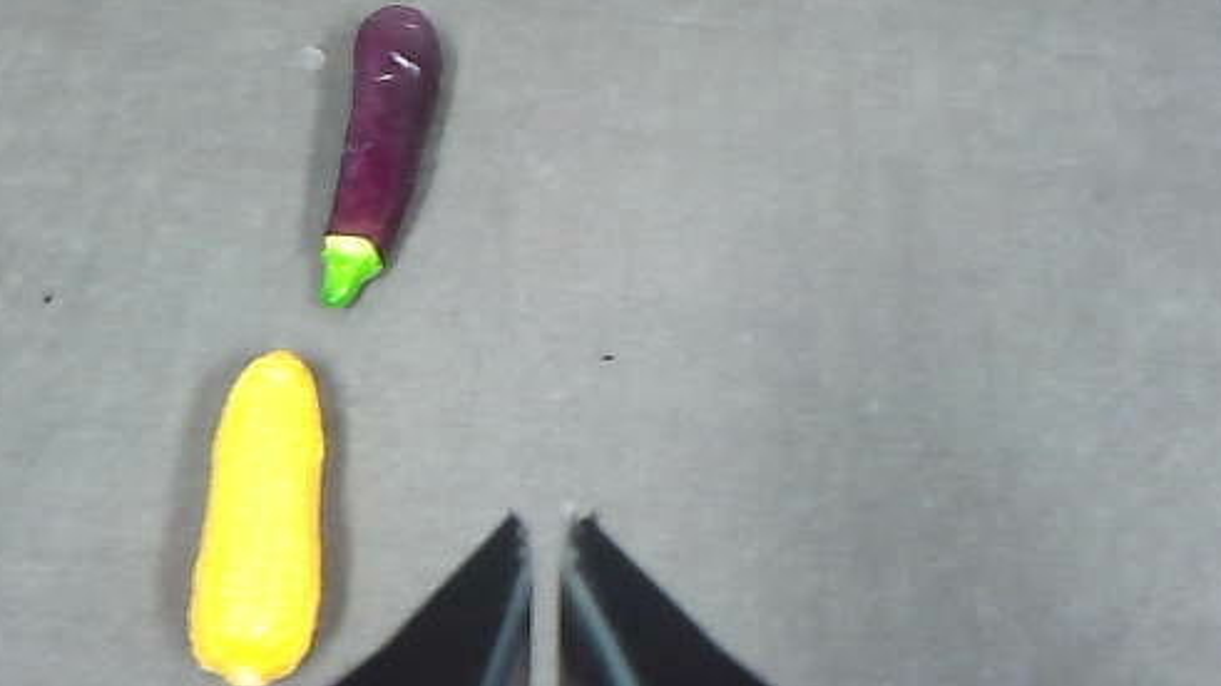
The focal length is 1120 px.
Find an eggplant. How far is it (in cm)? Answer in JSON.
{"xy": [394, 53], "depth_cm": 53.0}
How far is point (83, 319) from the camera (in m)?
0.48
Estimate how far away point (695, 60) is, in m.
0.61
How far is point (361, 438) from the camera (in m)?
0.47
